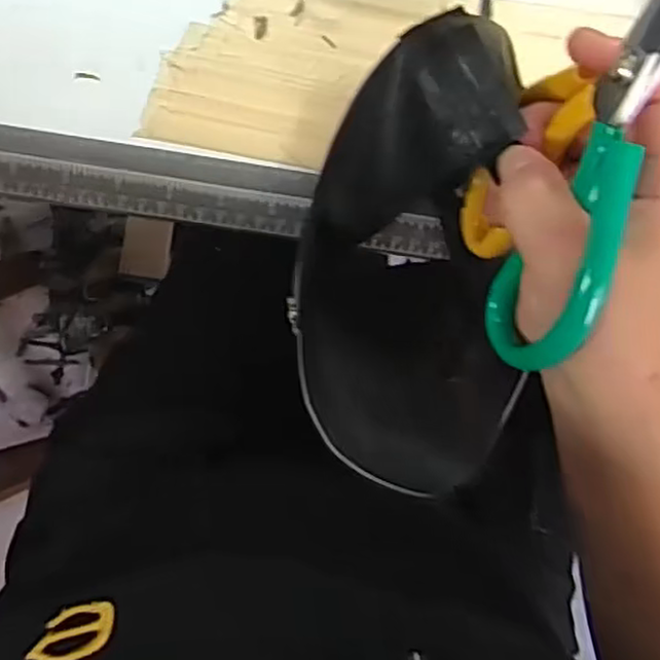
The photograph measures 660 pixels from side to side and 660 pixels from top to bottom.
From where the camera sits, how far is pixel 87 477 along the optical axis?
0.461 metres

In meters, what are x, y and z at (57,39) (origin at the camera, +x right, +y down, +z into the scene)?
(-0.134, -0.142, 0.314)

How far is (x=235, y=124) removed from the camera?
0.334 metres

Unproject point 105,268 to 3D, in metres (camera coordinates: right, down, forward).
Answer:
(-0.329, -0.094, 0.996)

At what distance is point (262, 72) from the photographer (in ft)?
1.099

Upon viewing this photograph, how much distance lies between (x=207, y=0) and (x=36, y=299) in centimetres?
80.6

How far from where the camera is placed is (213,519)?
359mm

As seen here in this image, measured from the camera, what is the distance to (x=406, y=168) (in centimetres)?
32.9

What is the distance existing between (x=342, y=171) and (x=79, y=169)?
0.418 feet

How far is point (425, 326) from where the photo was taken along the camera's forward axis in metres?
0.412

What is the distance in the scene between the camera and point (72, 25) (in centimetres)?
31.6

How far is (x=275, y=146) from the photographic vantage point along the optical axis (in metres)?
0.338

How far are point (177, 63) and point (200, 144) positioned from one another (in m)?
0.042

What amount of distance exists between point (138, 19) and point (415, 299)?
8.30 inches

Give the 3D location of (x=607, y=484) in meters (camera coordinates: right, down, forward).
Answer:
(0.103, 0.054, 0.305)

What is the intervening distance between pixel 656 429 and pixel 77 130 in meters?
0.273

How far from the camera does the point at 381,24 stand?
34.1cm
